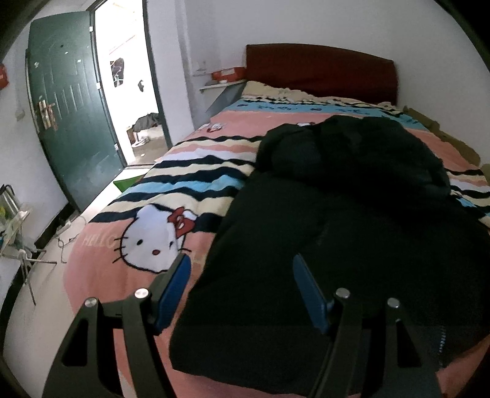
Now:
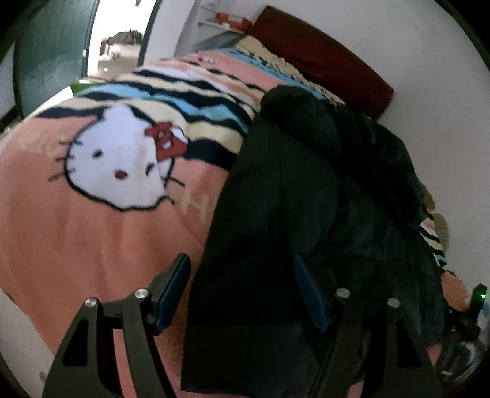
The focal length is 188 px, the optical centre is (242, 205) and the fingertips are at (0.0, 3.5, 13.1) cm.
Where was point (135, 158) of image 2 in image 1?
[163, 239]
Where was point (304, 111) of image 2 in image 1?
[279, 150]
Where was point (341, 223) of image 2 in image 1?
[307, 245]
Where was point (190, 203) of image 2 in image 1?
[194, 261]
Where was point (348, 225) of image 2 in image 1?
[315, 245]
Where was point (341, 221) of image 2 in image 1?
[309, 243]
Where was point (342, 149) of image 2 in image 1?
[325, 167]
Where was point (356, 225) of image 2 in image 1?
[323, 244]
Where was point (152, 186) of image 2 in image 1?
[173, 256]
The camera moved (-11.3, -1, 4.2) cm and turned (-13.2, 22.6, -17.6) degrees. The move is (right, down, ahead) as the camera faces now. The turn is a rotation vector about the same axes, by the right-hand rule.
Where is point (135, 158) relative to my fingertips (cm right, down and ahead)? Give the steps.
Same point in image 1: (163, 239)
Lens distortion: noticeable, but triangulation still works here
With the camera's turn undone = (163, 239) rotated by (13.2, -22.6, 17.6) degrees = (50, 152)
Shift in x = 50 − 135 = -85 px
Pixels from centre = 50 − 242 = -192 px
Depth = (focal length × move right − pixels from centre × move ahead) ÷ shift = (188 × (-11.3) − (-192) × 4.2) ÷ (-85) = (-2124.4 − (-806.4)) ÷ (-85) = -1318 ÷ (-85) = 15.5 cm
Right of the camera ≈ -10.3 cm
Down from the camera ≈ -4.6 cm
Offset = (right, down, depth) − fingertips = (-10.3, -4.6, 15.5) − (0.0, 3.5, 13.1) = (-10.3, -8.1, 2.4) cm
Between the fingers? no
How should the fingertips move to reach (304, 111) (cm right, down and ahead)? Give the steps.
Same point in image 1: (279, 150)
Lens distortion: too large to triangulate
Depth by eye ≈ 26.8 cm
Right of the camera ≈ 10.2 cm
Down from the camera ≈ -15.5 cm
Offset = (right, down, depth) − fingertips = (10.2, -15.5, 26.8) − (0.0, 3.5, 13.1) = (10.2, -19.0, 13.7) cm
Between the fingers? no
